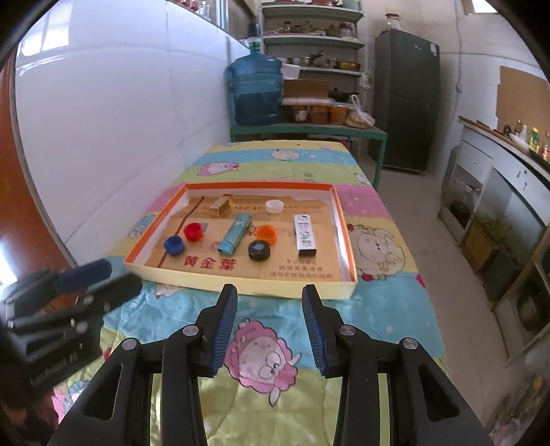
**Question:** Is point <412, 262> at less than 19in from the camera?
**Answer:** Yep

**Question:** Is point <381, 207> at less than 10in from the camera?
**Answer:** Nope

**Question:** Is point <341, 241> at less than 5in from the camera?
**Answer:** Nope

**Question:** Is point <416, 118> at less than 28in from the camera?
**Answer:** Nope

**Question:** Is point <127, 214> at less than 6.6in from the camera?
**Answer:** Nope

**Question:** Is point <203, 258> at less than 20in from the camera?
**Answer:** Yep

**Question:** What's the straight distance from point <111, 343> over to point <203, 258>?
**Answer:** 7.0in

